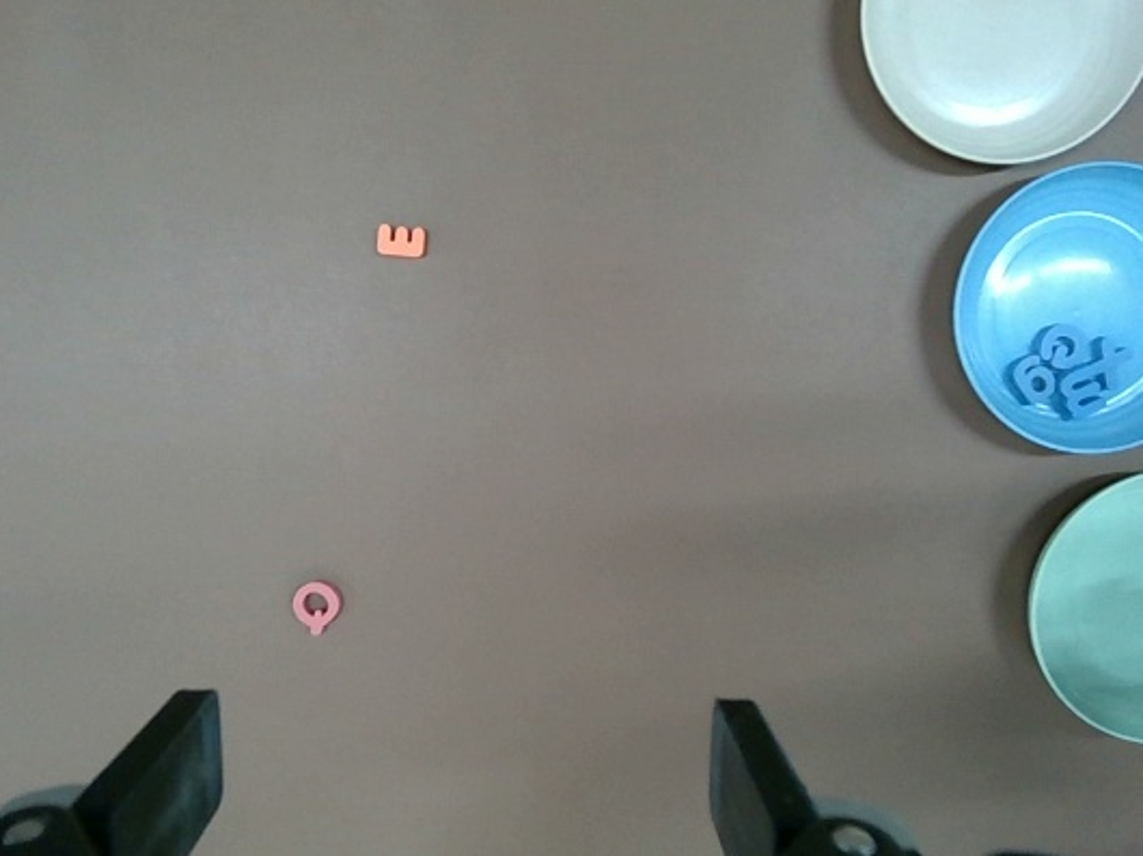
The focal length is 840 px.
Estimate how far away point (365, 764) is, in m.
0.616
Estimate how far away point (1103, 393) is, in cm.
58.7
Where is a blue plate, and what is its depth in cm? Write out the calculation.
Location: (1081, 279)
Edge pixels: (1078, 167), (1078, 451)
Span in pixels = 451 - 167 = 284 px
Physical span: about 19.5 cm
Distance = focal length * physical span / span in pixels = 840 * 19.5 / 284 = 57.7 cm
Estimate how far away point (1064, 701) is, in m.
0.588
